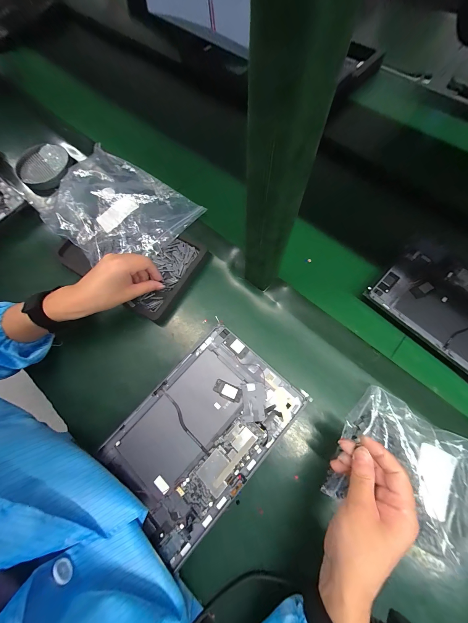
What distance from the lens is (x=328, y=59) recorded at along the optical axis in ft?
0.400

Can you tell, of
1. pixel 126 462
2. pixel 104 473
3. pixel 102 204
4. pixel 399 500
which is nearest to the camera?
pixel 399 500

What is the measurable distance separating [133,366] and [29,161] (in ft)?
1.691

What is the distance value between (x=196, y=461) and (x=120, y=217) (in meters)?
0.421

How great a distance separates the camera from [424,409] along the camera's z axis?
1.058ft

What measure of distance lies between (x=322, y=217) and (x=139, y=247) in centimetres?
67.0

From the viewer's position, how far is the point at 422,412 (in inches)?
12.61

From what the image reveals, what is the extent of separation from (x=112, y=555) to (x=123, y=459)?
9.0 centimetres

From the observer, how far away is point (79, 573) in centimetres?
21.5

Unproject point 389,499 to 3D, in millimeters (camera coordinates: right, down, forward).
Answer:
(148, 178, 220)

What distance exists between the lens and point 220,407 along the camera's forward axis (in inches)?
12.55

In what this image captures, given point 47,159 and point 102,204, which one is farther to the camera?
point 47,159

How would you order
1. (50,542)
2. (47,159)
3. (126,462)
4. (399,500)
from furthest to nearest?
(47,159) > (126,462) > (399,500) > (50,542)

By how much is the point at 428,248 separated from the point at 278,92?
385mm

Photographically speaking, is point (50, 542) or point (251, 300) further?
point (251, 300)

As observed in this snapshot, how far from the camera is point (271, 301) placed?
37.8cm

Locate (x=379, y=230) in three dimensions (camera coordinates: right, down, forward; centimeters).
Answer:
(51.9, -29.1, 82.7)

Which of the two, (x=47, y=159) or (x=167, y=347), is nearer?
(x=167, y=347)

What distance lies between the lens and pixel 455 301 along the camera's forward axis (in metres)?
0.359

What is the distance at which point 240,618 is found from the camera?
26.6 centimetres

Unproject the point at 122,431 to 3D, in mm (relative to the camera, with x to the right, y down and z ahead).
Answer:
(-150, 162, 314)

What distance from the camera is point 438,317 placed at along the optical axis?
0.354 meters

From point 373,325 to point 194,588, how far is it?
0.422 meters
